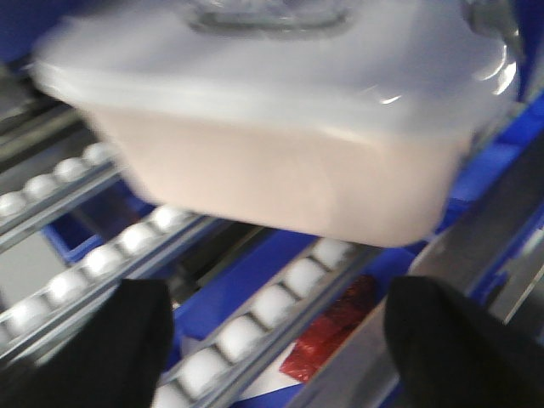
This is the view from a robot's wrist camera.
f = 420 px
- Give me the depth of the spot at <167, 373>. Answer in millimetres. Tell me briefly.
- The range from the camera to the spot at <167, 373> is 305 millimetres.
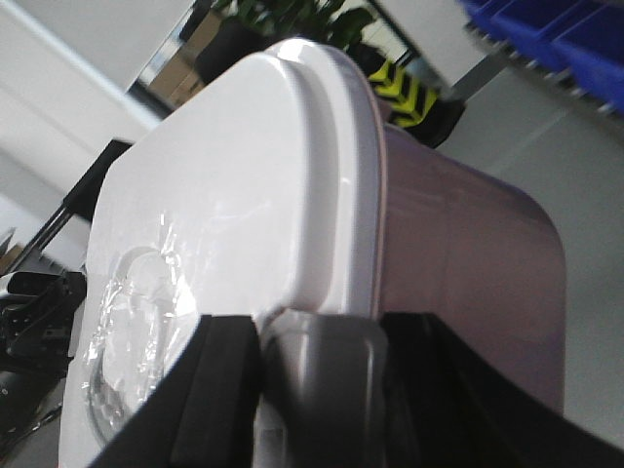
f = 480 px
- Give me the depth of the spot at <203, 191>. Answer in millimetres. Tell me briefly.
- The range from the camera to the spot at <203, 191> is 145 millimetres.
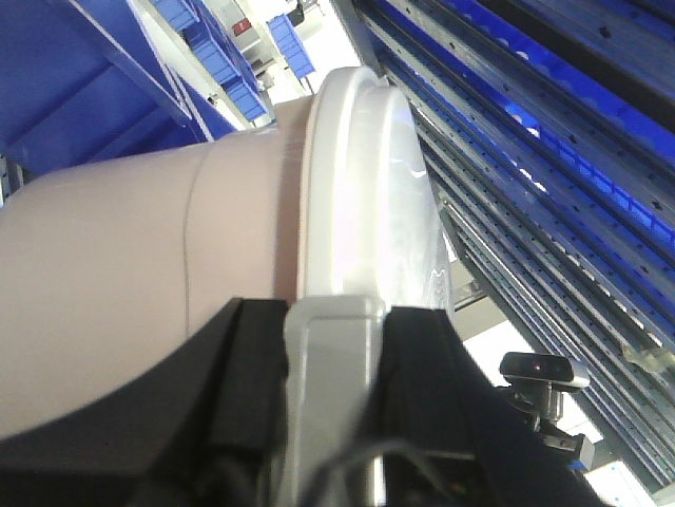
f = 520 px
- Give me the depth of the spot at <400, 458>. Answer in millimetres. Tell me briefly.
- The range from the camera to the spot at <400, 458> is 79 millimetres.
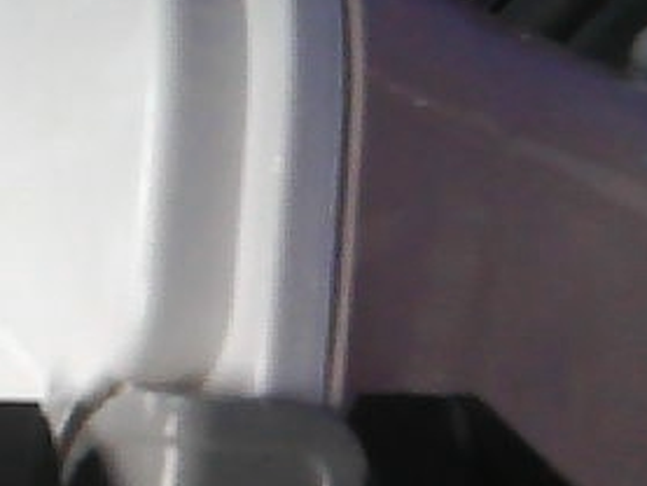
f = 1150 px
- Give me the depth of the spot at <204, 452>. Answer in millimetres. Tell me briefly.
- The range from the camera to the spot at <204, 452> is 103 millimetres.
